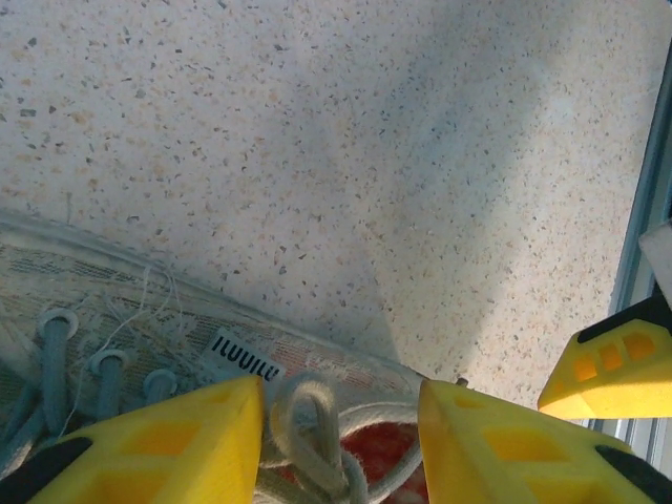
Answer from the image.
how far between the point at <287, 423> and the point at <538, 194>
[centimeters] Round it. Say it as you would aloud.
twenty-five centimetres
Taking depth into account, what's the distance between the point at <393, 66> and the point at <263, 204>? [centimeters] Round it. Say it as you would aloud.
twelve centimetres
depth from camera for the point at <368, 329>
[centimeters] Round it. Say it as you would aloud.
twenty centimetres
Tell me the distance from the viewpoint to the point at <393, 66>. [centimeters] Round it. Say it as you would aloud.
twenty-four centimetres
